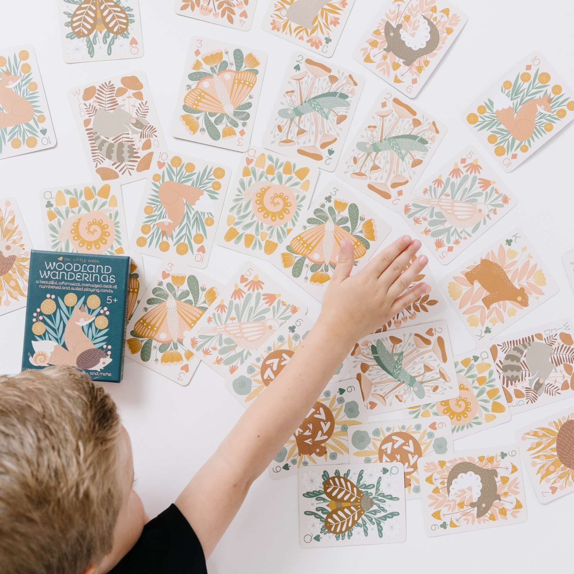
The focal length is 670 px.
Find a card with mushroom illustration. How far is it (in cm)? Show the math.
Position in the image: (390, 149)
Edge pixels: (366, 193), (415, 106)
Apparent size = √((415 − 366)² + (193 − 106)²) = 100 px
Physical size ≈ 10.6 cm
Distance = focal length × physical size ÷ apparent size = 670 × 10.6 ÷ 100 = 71.0 cm
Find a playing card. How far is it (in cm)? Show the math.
Position in the image: (169, 320)
Edge pixels: (155, 371), (185, 266)
Apparent size = √((185 − 155)² + (371 − 266)²) = 109 px
Physical size ≈ 11.7 cm
Distance = focal length × physical size ÷ apparent size = 670 × 11.7 ÷ 109 = 71.9 cm
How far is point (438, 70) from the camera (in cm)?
70.3
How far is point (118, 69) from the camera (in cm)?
71.4
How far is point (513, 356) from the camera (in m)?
0.709
